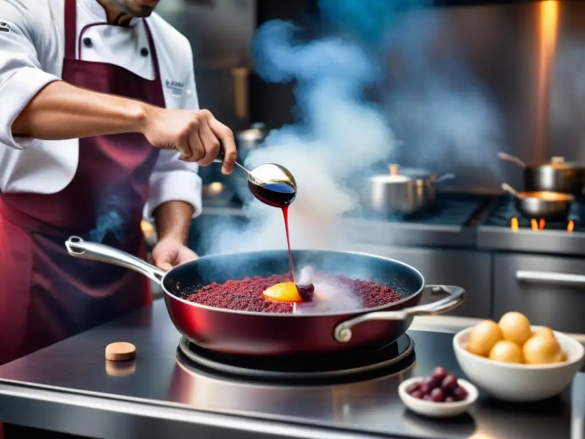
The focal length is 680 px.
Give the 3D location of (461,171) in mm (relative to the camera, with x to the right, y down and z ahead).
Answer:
(820, -232, 3309)

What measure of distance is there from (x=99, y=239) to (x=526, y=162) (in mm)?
2183

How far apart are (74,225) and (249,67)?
209 centimetres

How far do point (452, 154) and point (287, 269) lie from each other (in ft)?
6.30

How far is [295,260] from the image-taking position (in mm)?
1572

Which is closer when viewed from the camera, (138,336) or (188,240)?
(138,336)

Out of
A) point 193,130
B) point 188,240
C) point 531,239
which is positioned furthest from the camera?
point 188,240

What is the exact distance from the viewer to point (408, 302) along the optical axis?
3.76 ft

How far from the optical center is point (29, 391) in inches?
43.4

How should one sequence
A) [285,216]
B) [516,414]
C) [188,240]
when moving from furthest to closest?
[188,240]
[285,216]
[516,414]

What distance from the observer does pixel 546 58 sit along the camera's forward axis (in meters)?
3.10

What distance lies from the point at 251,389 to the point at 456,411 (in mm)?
318

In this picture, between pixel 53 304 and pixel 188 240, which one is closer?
pixel 53 304

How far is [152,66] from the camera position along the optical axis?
1.82 metres

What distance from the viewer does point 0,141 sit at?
1.38 m

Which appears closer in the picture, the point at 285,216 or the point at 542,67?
the point at 285,216

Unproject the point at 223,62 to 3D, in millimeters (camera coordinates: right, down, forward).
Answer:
(-356, -815, 3527)

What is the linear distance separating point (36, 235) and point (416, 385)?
103 cm

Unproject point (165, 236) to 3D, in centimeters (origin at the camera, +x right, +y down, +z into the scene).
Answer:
(-34, 5, 180)

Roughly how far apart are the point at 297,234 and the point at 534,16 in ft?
4.90

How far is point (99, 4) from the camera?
169 cm

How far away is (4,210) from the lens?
5.34 ft

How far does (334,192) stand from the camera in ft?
9.48
